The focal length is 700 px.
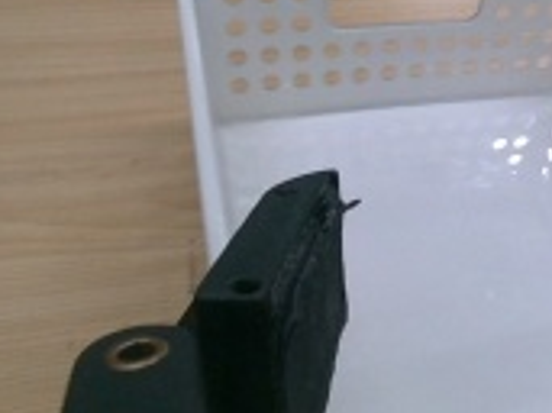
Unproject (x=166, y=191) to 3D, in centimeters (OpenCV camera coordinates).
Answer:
(-4.7, -0.7, 33.4)

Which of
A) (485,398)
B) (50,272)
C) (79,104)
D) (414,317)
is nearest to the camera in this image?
(485,398)

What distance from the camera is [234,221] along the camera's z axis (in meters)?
0.316

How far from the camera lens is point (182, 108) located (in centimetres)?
37.9

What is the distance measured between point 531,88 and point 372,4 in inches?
5.09

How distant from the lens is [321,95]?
1.181ft

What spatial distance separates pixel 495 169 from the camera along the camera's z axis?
334 mm

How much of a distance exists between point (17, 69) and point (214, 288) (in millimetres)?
361

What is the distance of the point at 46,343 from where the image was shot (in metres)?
0.280

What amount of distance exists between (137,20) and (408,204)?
212mm

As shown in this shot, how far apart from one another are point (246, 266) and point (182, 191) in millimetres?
258

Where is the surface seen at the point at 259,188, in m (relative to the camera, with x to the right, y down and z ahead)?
(-0.006, -0.008, 0.331)

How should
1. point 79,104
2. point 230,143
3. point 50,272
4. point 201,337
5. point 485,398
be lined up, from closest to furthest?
point 201,337
point 485,398
point 50,272
point 230,143
point 79,104

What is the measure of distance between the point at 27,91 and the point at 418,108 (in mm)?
198

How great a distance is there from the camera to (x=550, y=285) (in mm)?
282

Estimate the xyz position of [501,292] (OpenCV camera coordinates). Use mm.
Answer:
(94, 36, 282)

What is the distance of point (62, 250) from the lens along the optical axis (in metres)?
0.312

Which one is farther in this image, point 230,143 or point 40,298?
point 230,143

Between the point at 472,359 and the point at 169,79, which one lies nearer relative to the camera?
the point at 472,359

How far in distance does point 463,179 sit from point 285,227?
0.855 feet

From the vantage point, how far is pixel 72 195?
33.4 centimetres

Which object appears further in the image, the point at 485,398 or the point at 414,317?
the point at 414,317

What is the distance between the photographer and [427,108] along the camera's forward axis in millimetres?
370
